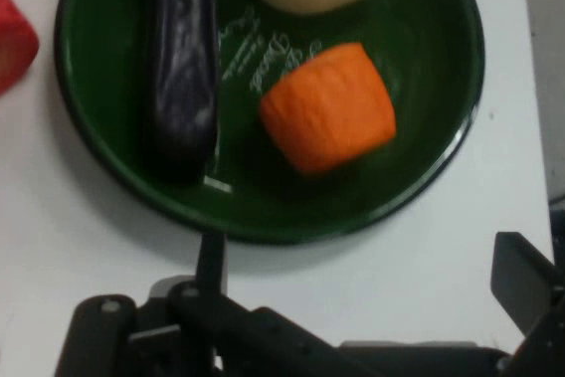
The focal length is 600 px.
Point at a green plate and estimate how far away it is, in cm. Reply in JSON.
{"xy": [418, 28], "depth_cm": 34.2}
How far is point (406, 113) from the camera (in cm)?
32.7
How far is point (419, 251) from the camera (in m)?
0.31
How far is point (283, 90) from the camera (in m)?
0.28
